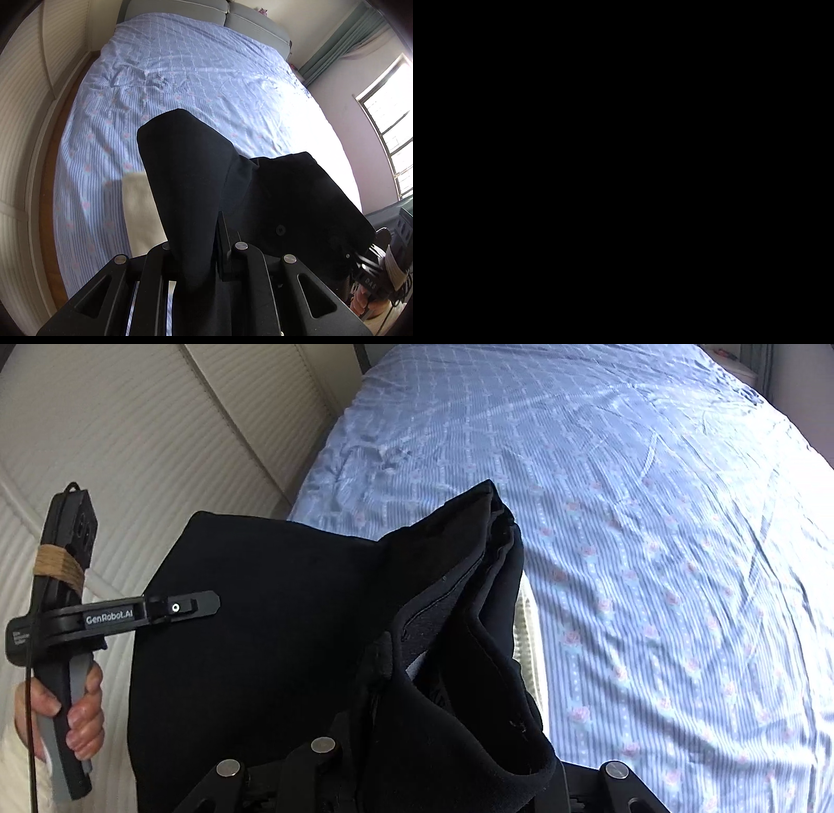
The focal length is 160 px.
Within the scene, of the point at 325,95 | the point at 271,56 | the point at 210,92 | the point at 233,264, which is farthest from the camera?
the point at 325,95

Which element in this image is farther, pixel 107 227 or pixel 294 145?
pixel 294 145

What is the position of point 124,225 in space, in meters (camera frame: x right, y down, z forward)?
(-0.140, 0.087, 0.244)

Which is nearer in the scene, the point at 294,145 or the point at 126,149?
the point at 126,149

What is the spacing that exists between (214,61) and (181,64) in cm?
19.5

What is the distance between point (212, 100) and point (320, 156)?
1.943ft

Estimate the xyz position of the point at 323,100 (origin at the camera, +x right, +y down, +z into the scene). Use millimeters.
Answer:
(1702, -1070, 1565)

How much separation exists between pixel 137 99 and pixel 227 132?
0.262 meters

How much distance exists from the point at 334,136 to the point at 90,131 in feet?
4.808

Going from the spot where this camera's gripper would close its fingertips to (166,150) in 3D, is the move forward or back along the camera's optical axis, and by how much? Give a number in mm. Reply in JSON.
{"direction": "back", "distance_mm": 42}

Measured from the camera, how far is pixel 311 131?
0.693 metres

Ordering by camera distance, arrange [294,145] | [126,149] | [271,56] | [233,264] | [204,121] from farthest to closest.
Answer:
[271,56] > [294,145] > [204,121] > [126,149] > [233,264]

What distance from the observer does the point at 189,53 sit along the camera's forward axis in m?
0.558

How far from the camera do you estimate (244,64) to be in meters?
0.709

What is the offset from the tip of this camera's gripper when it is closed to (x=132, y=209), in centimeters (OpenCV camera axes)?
(-12.1, 2.0, 11.4)

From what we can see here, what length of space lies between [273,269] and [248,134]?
1.428ft

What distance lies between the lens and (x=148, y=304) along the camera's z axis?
0.041 metres

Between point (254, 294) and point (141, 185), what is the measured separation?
255mm

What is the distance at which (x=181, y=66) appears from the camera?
489 mm

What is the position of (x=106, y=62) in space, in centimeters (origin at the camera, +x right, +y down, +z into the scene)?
(-35.0, -41.3, 38.0)

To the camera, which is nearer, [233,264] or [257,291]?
[257,291]

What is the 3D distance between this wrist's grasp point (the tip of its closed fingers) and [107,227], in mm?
204

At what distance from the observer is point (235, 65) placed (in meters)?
0.653

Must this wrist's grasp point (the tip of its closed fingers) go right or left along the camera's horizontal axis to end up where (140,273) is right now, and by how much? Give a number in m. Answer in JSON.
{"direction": "left", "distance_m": 0.031}

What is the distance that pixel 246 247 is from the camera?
0.253 feet

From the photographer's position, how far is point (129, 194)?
9.99 inches

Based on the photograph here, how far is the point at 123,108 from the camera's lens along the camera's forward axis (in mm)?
334
